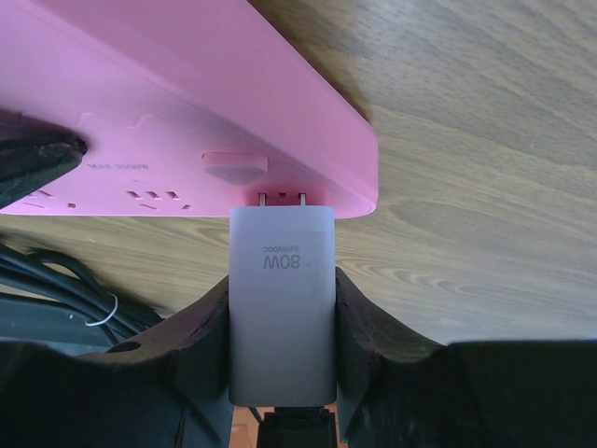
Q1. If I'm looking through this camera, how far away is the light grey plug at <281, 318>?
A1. 103mm

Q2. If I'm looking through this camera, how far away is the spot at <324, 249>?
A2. 106mm

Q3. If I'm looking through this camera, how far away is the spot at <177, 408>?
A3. 66mm

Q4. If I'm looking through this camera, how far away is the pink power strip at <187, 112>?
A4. 70mm

